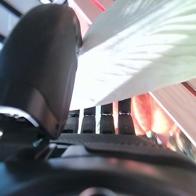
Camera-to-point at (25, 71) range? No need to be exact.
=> The estimated depth of the point at (25, 71) from the camera is 53 mm.
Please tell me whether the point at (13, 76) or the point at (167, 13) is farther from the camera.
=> Comparing the point at (13, 76) with the point at (167, 13), the object at greater depth is the point at (167, 13).
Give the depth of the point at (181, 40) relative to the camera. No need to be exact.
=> The point at (181, 40) sits 87 mm from the camera.
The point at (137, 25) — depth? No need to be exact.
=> Along the camera's viewing axis, the point at (137, 25) is 87 mm out.
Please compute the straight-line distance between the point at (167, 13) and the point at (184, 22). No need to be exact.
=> The point at (167, 13) and the point at (184, 22) are 12 mm apart.
